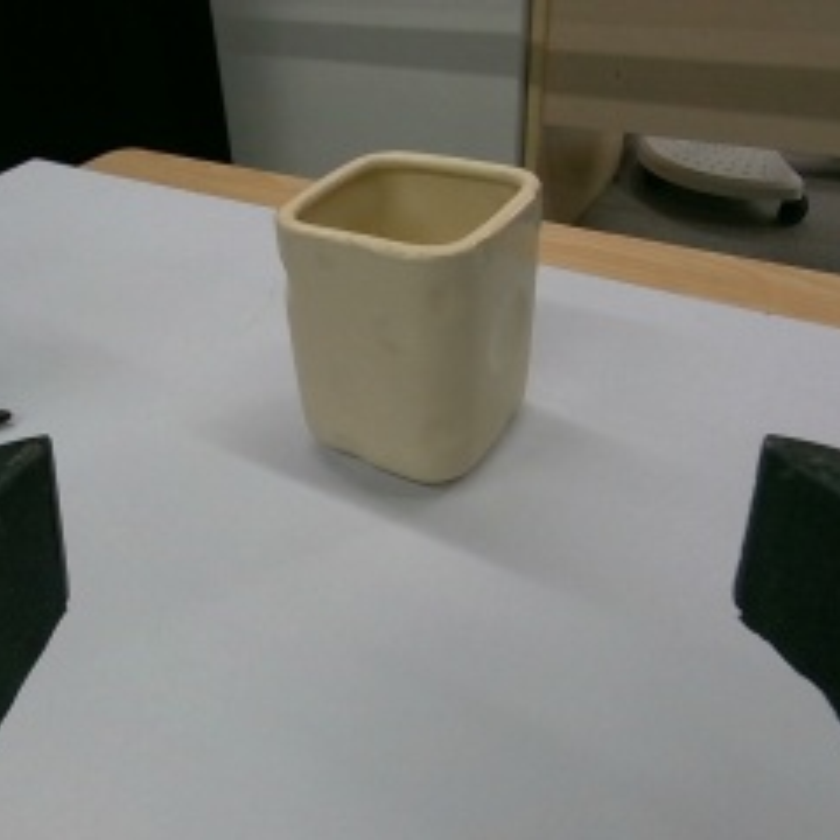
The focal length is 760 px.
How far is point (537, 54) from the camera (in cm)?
138.7
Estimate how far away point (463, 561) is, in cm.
28.0
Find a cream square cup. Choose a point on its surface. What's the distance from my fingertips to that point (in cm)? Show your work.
Where the fingertips would meet: at (391, 478), depth ≈ 11.2 cm
Cream square cup: at (411, 400), depth ≈ 27.6 cm
Ahead = object depth - fingertip depth = 27.6 - 11.2 = 16.4 cm
Right of the fingertips ≈ 2.1 cm
Down from the fingertips ≈ -1.6 cm
Straight-line distance = √(ahead² + right² + down²) = √(16.4² + 2.1² + (-1.6)²) = 16.6 cm
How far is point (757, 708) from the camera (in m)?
0.225
